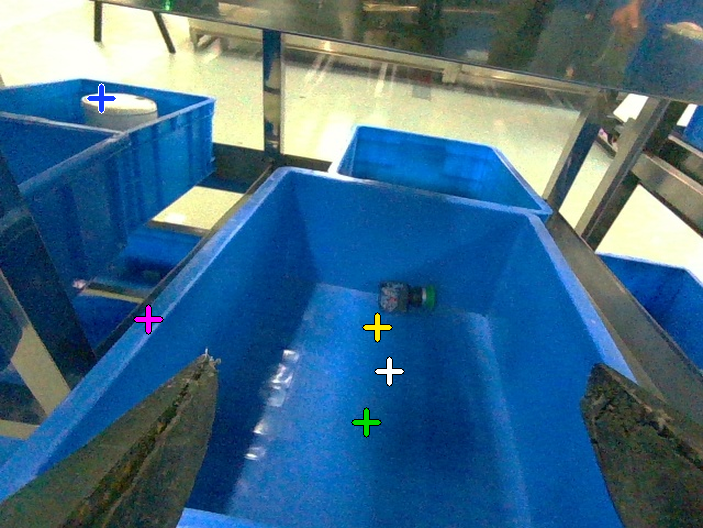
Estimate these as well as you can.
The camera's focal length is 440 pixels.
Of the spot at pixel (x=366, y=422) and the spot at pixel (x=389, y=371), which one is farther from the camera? the spot at pixel (x=389, y=371)
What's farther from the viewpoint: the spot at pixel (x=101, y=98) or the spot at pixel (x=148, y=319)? the spot at pixel (x=101, y=98)
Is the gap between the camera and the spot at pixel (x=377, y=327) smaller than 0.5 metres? no
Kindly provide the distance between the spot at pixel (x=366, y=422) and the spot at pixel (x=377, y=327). about 0.162 metres
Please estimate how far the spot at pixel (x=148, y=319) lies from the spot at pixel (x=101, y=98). about 0.846 metres
